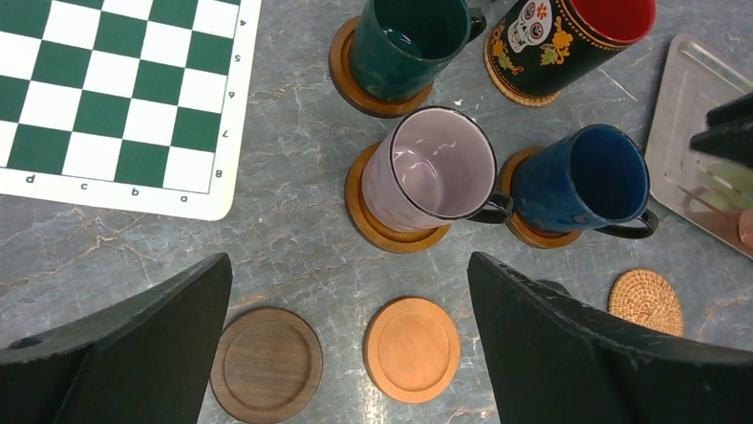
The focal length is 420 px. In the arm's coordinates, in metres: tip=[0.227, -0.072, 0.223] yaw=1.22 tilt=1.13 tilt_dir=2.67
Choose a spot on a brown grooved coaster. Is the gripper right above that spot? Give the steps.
Brown grooved coaster: pixel (268, 365)
Spot straight below the gripper: (285, 290)
Error right in the picture ≈ -0.012 m
Error up in the picture ≈ -0.060 m
Picture right, in the arm's axes = (cos(yaw), sin(yaw)) = (cos(1.22), sin(1.22)) = (0.344, 0.939)
Picture up, in the arm's axes = (-sin(yaw), cos(yaw)) = (-0.939, 0.344)
Move = error right · picture right + error up · picture up = -0.012 · (0.344, 0.939) + (-0.060) · (-0.939, 0.344) = (0.052, -0.032) m
Goal = tip + move = (0.227, -0.072) + (0.052, -0.032) = (0.279, -0.104) m
Distance to move = √(0.052² + (-0.032)²) = 0.061 m
Lined up (within 0.02 m)? 0.061 ≥ 0.02, so no
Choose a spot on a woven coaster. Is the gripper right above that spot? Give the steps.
Woven coaster: pixel (644, 302)
Spot straight below the gripper: (285, 290)
Error right in the picture ≈ 0.388 m
Error up in the picture ≈ -0.009 m
Picture right, in the arm's axes = (cos(yaw), sin(yaw)) = (cos(1.22), sin(1.22)) = (0.344, 0.939)
Picture up, in the arm's axes = (-sin(yaw), cos(yaw)) = (-0.939, 0.344)
Move = error right · picture right + error up · picture up = 0.388 · (0.344, 0.939) + (-0.009) · (-0.939, 0.344) = (0.142, 0.361) m
Goal = tip + move = (0.227, -0.072) + (0.142, 0.361) = (0.369, 0.289) m
Distance to move = √(0.142² + 0.361²) = 0.388 m
Lined up (within 0.02 m)? 0.388 ≥ 0.02, so no
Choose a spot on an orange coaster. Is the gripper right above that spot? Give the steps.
Orange coaster: pixel (411, 355)
Spot straight below the gripper: (285, 290)
Error right in the picture ≈ 0.112 m
Error up in the picture ≈ -0.055 m
Picture right, in the arm's axes = (cos(yaw), sin(yaw)) = (cos(1.22), sin(1.22)) = (0.344, 0.939)
Picture up, in the arm's axes = (-sin(yaw), cos(yaw)) = (-0.939, 0.344)
Move = error right · picture right + error up · picture up = 0.112 · (0.344, 0.939) + (-0.055) · (-0.939, 0.344) = (0.090, 0.086) m
Goal = tip + move = (0.227, -0.072) + (0.090, 0.086) = (0.317, 0.014) m
Distance to move = √(0.090² + 0.086²) = 0.124 m
Lined up (within 0.02 m)? 0.124 ≥ 0.02, so no
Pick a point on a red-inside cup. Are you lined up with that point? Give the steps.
Red-inside cup: pixel (613, 4)
Spot straight below the gripper: (285, 290)
Error right in the picture ≈ 0.296 m
Error up in the picture ≈ 0.272 m
Picture right, in the arm's axes = (cos(yaw), sin(yaw)) = (cos(1.22), sin(1.22)) = (0.344, 0.939)
Picture up, in the arm's axes = (-sin(yaw), cos(yaw)) = (-0.939, 0.344)
Move = error right · picture right + error up · picture up = 0.296 · (0.344, 0.939) + 0.272 · (-0.939, 0.344) = (-0.154, 0.372) m
Goal = tip + move = (0.227, -0.072) + (-0.154, 0.372) = (0.073, 0.300) m
Distance to move = √((-0.154)² + 0.372²) = 0.403 m
Lined up (within 0.02 m)? 0.403 ≥ 0.02, so no
